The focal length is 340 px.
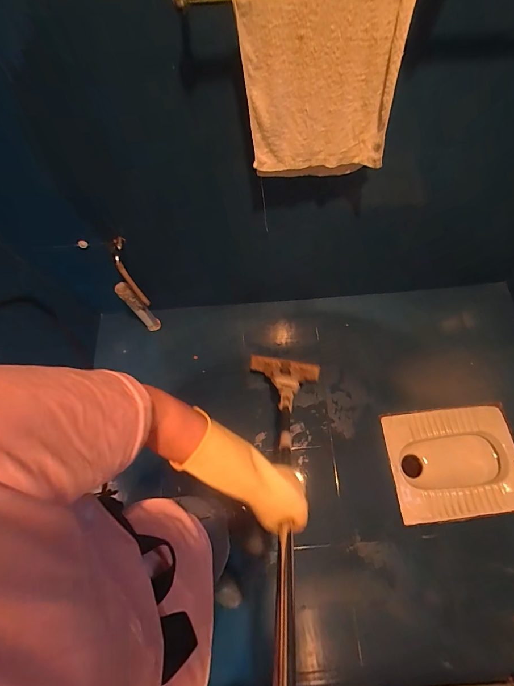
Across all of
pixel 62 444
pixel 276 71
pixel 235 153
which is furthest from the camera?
pixel 235 153

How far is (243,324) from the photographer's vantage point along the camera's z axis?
1.524m

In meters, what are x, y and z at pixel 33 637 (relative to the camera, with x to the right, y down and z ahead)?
(-0.106, 0.141, 0.171)

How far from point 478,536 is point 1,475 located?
210.5cm

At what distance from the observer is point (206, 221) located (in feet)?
4.145

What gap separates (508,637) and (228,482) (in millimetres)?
1485

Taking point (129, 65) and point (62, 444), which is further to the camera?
point (129, 65)

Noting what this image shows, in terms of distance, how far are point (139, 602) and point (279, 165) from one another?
0.825 metres

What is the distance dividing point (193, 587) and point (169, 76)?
0.871m

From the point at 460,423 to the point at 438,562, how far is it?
868mm

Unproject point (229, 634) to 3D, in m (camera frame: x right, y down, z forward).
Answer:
(-0.082, 0.913, 1.083)

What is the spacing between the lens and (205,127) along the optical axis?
0.856 meters

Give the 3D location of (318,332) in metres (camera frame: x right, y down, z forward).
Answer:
(0.287, -0.050, 1.512)

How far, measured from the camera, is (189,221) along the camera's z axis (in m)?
1.266

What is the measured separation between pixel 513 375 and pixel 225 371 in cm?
123.1

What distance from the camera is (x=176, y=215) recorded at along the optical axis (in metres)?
1.217

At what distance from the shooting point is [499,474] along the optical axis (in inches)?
49.25

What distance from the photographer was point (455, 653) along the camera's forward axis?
49.25 inches

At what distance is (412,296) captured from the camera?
1.461 m

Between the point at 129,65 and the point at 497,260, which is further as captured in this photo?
the point at 497,260

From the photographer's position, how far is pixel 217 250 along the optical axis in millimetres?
1435

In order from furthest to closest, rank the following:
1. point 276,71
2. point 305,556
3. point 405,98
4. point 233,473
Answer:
1. point 305,556
2. point 405,98
3. point 276,71
4. point 233,473

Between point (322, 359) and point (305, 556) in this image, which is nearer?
point (305, 556)
